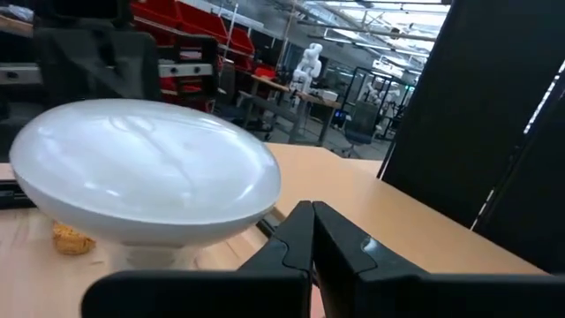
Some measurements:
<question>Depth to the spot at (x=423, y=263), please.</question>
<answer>72.4 cm</answer>
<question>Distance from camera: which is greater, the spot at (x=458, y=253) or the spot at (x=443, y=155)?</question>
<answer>the spot at (x=443, y=155)</answer>
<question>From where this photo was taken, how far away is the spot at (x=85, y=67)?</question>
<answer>18.1 cm</answer>
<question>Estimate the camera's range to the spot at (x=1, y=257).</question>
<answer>39.3 cm</answer>
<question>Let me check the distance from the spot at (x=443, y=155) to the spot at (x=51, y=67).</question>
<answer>127.4 cm</answer>
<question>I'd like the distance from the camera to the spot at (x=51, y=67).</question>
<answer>18.1 cm</answer>
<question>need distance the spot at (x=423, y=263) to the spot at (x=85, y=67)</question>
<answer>79.6 cm</answer>
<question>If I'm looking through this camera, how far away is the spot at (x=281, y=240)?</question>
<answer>7.0 cm</answer>
